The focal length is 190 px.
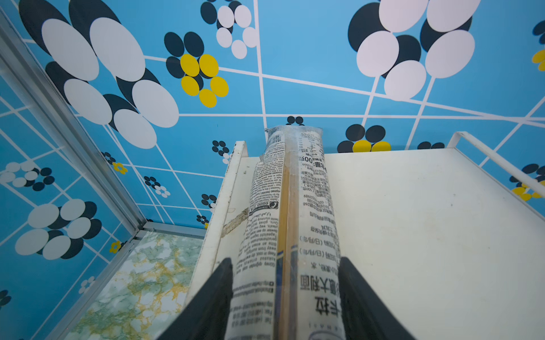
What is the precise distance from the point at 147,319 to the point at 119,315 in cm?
6.7

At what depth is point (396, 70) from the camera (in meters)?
0.28

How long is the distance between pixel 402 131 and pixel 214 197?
1.476 feet

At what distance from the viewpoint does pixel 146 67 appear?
333 mm

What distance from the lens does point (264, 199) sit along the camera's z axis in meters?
0.15

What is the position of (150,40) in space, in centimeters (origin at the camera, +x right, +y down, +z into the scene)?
(-21.7, -17.7, 30.7)

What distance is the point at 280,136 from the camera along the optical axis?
0.756ft

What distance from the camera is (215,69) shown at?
31.8cm

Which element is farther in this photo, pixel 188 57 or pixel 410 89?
pixel 188 57

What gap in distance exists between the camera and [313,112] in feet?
1.09

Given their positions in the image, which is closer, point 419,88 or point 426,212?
point 426,212

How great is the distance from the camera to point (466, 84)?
27.1 cm

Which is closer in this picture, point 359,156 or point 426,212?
point 426,212

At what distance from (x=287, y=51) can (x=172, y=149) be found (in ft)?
1.06

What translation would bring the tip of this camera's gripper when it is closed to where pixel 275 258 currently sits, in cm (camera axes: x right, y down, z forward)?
(-0.5, 0.7, 2.3)

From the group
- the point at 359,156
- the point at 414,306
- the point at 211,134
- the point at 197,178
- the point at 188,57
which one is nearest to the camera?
the point at 414,306

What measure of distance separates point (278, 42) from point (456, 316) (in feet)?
1.06

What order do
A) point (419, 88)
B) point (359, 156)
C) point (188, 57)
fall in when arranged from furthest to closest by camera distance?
point (188, 57), point (419, 88), point (359, 156)

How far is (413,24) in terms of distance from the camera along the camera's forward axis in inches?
9.64

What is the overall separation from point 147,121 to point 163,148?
0.203 ft

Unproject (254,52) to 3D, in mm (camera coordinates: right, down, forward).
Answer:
(-47, -152, 293)

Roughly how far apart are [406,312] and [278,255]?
0.09 m

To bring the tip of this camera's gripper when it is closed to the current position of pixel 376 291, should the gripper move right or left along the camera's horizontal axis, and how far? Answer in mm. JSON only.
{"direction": "right", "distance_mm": 64}

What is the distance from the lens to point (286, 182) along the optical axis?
0.17m

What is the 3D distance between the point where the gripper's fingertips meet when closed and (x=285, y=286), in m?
0.02

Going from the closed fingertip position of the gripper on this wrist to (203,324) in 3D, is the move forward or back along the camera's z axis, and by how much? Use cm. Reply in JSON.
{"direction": "back", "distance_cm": 3.2}

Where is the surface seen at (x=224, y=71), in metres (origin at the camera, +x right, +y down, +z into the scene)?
(-0.101, -0.135, 0.317)
